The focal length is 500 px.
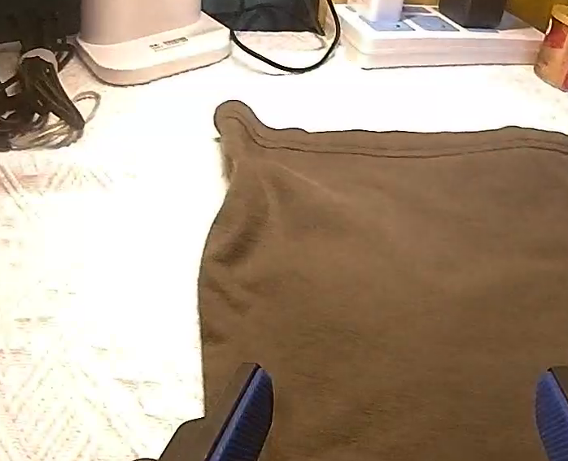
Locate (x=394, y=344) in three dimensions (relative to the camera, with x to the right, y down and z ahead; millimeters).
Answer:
(36, 38, 162)

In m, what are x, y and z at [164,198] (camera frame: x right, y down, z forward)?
(-0.055, -0.014, 0.223)

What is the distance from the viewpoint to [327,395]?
15.1 centimetres

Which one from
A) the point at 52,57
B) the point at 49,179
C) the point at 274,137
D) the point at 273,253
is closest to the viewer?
the point at 273,253

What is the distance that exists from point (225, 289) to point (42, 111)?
6.52 inches

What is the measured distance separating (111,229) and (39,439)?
9.4 centimetres

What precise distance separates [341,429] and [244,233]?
0.292ft

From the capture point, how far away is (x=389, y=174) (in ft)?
0.773

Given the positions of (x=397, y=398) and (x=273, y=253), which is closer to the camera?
(x=397, y=398)

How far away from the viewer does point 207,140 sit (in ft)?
0.846

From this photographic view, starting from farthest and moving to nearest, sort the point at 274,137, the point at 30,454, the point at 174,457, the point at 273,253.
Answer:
the point at 274,137
the point at 273,253
the point at 30,454
the point at 174,457

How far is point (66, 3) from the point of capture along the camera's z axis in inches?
12.81

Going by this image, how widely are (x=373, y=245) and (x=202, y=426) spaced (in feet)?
0.400

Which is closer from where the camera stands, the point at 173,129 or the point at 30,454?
the point at 30,454

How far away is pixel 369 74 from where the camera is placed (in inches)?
13.02

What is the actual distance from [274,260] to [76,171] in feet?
0.371

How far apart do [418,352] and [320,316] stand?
1.42 inches

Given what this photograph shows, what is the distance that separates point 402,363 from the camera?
15.7 cm

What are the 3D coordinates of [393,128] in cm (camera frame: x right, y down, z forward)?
(6.2, -6.0, 28.1)

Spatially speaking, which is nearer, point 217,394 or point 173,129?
point 217,394

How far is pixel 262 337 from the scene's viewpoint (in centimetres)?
16.8

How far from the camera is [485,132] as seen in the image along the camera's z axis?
264 mm

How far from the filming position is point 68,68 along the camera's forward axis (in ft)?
1.024
